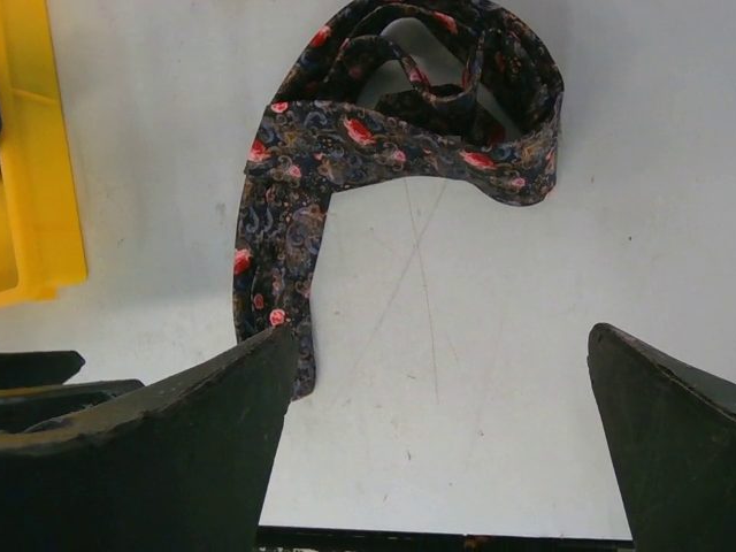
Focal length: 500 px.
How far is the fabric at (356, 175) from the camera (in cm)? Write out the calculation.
Actual size ~ 25.9 cm
Endpoints: (234, 277), (530, 31)
Apparent size = sqrt((530 - 234)**2 + (277 - 31)**2) = 385 px
Distance from the camera = focal length * actual size / apparent size = 500 * 25.9 / 385 = 33.6 cm
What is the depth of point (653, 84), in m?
0.300
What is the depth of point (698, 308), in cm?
29.3
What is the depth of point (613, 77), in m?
0.308
